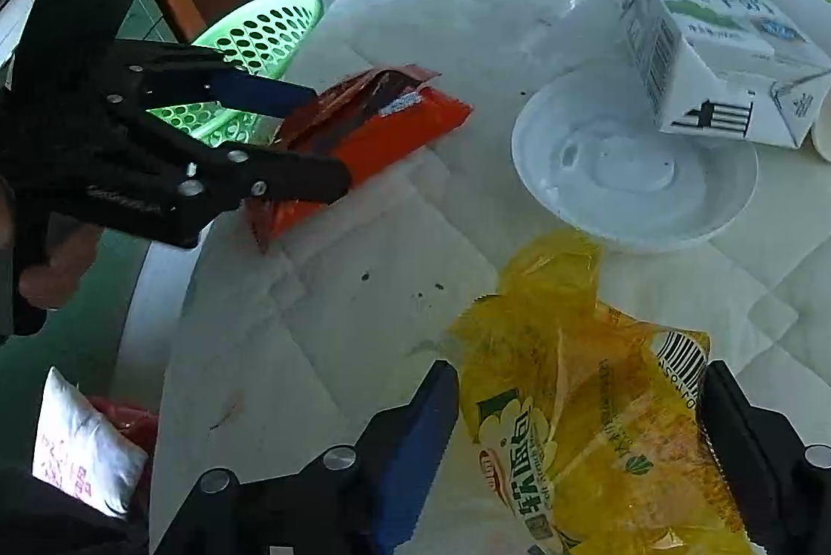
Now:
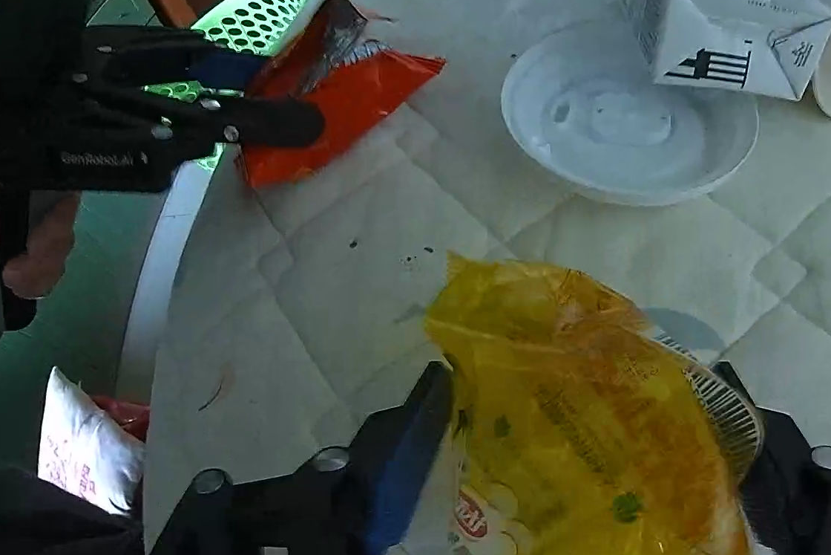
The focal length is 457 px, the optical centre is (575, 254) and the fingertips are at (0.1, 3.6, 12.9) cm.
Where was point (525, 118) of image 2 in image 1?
[534, 161]
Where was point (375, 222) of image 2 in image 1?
[387, 257]
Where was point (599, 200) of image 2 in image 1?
[603, 246]
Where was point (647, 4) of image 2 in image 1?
[655, 52]
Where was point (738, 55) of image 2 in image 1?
[741, 106]
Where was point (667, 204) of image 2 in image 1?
[669, 251]
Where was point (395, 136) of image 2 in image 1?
[407, 172]
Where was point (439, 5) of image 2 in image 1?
[450, 37]
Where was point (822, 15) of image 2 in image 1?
[823, 68]
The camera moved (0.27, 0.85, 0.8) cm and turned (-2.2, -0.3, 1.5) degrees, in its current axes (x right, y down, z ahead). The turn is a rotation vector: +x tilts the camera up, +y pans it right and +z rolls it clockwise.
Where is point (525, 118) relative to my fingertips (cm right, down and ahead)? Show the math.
In image 1: (534, 161)
Lens distortion: too large to triangulate
Estimated depth ≈ 16.6 cm
Right of the camera ≈ -1.9 cm
Down from the camera ≈ -5.1 cm
Offset = (right, down, depth) - fingertips = (-1.9, -5.1, 16.6) - (0.1, 3.6, 12.9) = (-2.0, -8.7, 3.7) cm
Between the fingers? no
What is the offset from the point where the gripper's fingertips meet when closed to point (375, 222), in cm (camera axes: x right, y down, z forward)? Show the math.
In image 1: (387, 257)
Lens distortion: too large to triangulate
Estimated depth ≈ 16.3 cm
Right of the camera ≈ -7.7 cm
Down from the camera ≈ -1.2 cm
Offset = (right, down, depth) - fingertips = (-7.7, -1.2, 16.3) - (0.1, 3.6, 12.9) = (-7.8, -4.8, 3.4) cm
Between the fingers? no
